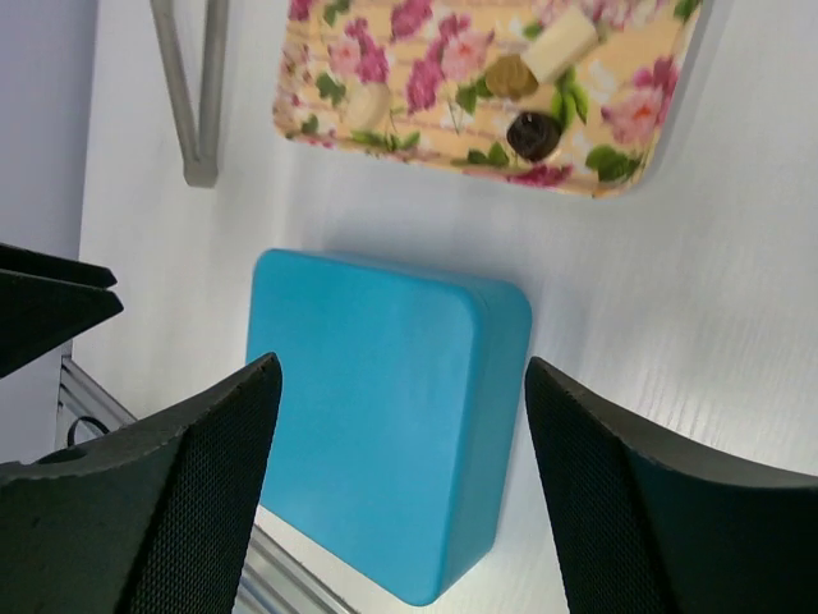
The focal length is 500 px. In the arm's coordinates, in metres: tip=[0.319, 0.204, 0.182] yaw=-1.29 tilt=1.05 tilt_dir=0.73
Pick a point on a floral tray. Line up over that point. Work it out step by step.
Floral tray: at (381, 79)
Spot straight below the gripper: (580, 345)
Error right in the image ≈ -0.134 m
Error up in the image ≈ 0.181 m
Image right, in the arm's axes = (cos(yaw), sin(yaw)) = (cos(-1.29), sin(-1.29)) = (0.277, -0.961)
Image up, in the arm's axes = (-sin(yaw), cos(yaw)) = (0.961, 0.277)
Move = error right · image right + error up · image up = -0.134 · (0.277, -0.961) + 0.181 · (0.961, 0.277) = (0.137, 0.179) m
Target = tip + move = (0.319, 0.204) + (0.137, 0.179) = (0.456, 0.383) m
Length of the move = √(0.137² + 0.179²) = 0.225 m
Lined up to begin with (within 0.02 m)? 0.225 ≥ 0.02, so no
